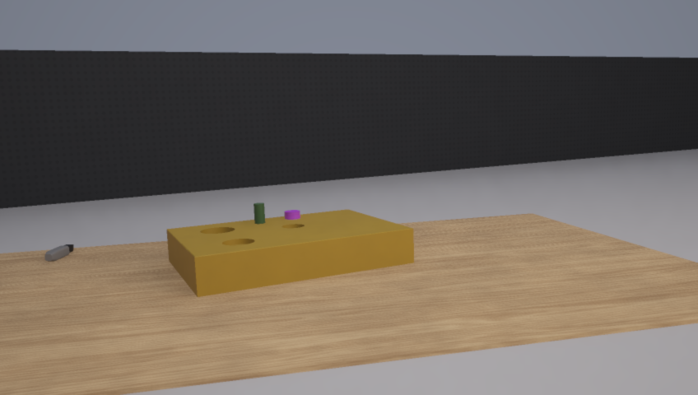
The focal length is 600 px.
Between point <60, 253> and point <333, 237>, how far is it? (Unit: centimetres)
28.9 cm
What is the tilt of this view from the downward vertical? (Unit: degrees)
82°
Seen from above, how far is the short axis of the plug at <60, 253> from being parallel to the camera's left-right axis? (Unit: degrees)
2°
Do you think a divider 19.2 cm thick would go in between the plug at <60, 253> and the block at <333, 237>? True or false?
false
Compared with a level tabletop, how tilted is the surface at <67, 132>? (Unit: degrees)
90°
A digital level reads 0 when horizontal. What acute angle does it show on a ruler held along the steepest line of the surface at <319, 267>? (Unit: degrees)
90°
